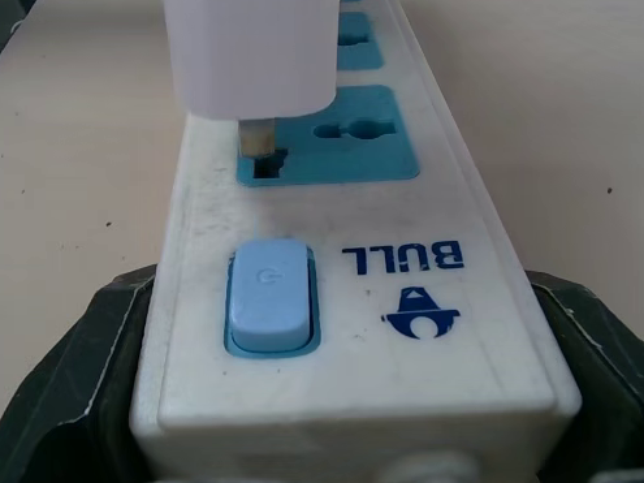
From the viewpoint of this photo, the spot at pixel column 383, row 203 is 3.3 inches away.
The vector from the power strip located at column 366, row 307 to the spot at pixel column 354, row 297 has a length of 0.1 inches.
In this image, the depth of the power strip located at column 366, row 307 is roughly 2.8 inches.
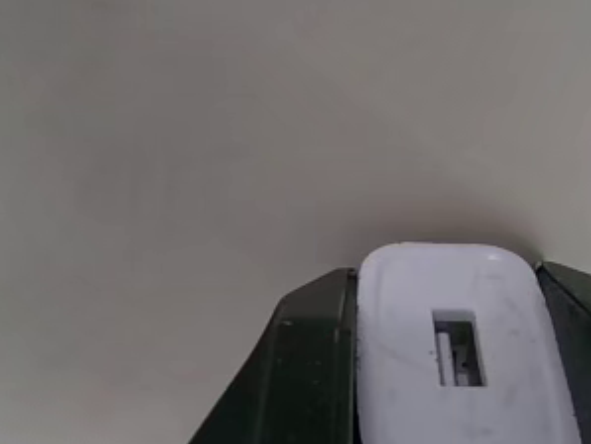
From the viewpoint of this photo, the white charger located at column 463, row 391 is 3.1 inches away.
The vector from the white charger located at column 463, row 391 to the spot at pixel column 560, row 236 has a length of 1.2 inches.
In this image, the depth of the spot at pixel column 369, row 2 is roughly 3.2 inches.
